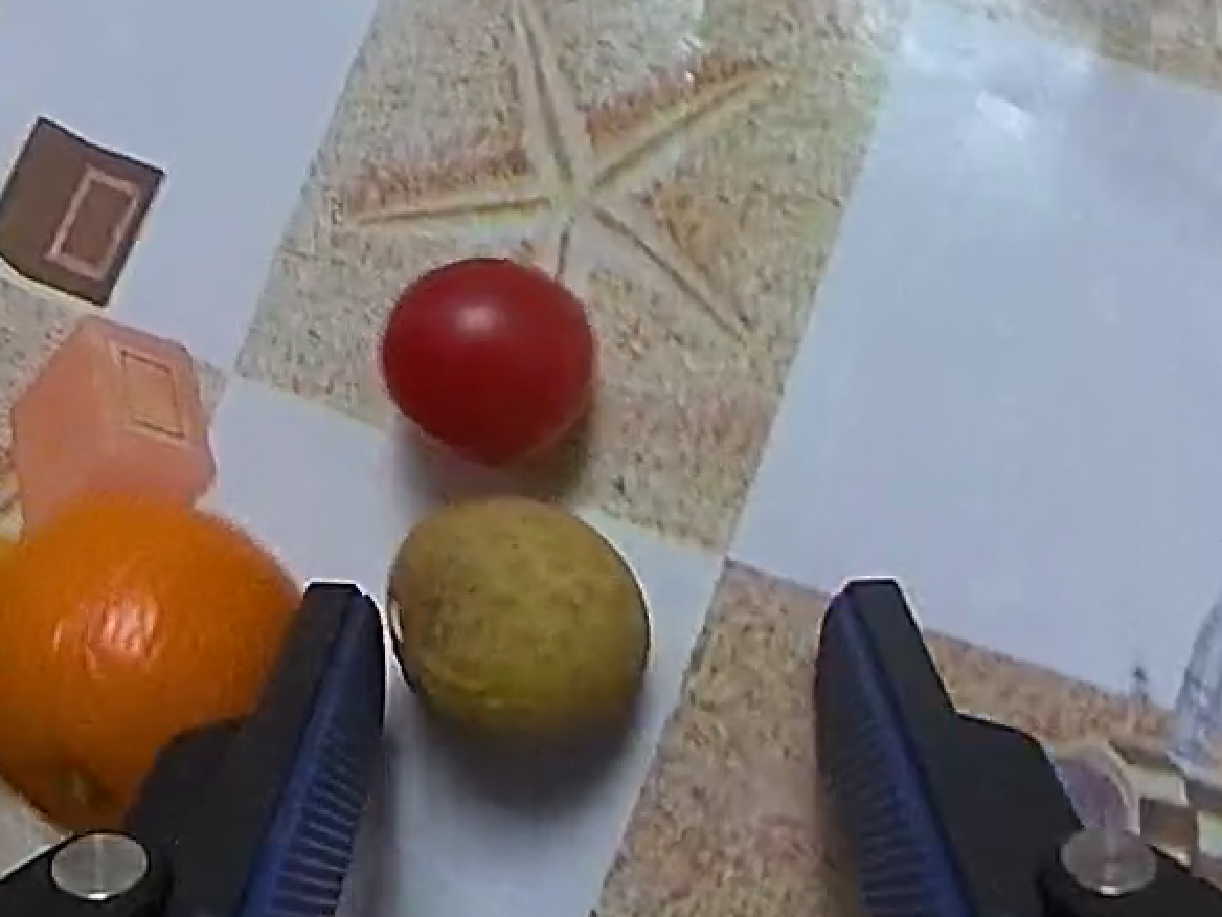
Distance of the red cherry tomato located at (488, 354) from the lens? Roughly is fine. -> The camera is 13 cm from the red cherry tomato located at (488, 354).
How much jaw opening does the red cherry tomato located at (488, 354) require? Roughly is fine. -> I'd say 2 cm.
